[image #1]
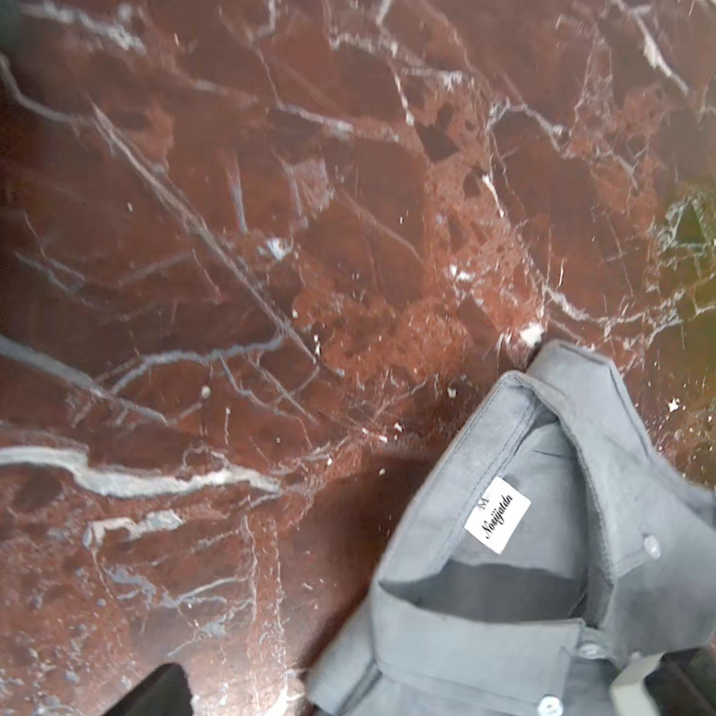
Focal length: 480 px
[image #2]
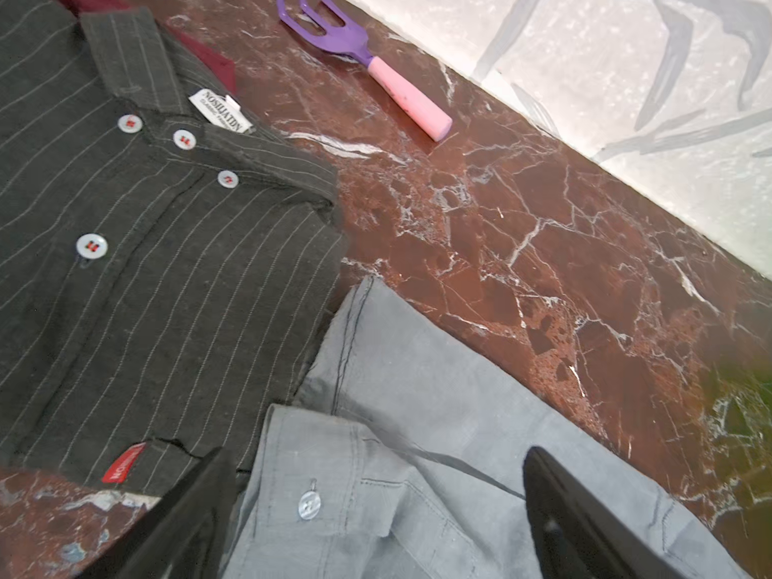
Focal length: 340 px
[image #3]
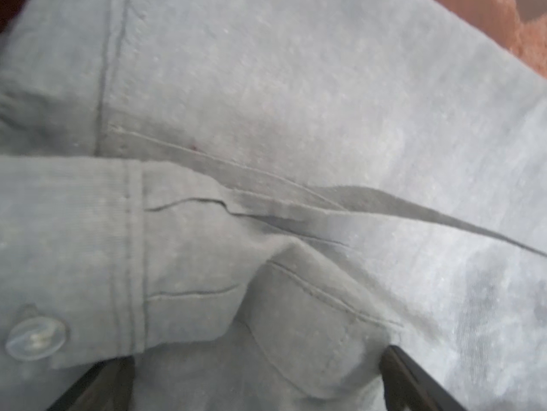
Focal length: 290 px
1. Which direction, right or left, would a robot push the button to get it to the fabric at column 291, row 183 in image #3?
right
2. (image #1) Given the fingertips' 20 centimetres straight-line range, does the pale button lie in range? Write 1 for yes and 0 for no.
1
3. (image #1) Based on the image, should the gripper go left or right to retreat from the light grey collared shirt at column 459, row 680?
left
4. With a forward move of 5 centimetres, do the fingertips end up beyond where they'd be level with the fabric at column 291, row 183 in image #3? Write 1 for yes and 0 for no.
1
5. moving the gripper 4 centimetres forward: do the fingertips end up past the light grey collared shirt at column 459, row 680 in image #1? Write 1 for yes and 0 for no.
0
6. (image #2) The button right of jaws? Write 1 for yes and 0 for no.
0
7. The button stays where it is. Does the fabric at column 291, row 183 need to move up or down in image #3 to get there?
down
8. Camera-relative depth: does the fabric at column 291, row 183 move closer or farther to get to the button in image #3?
closer
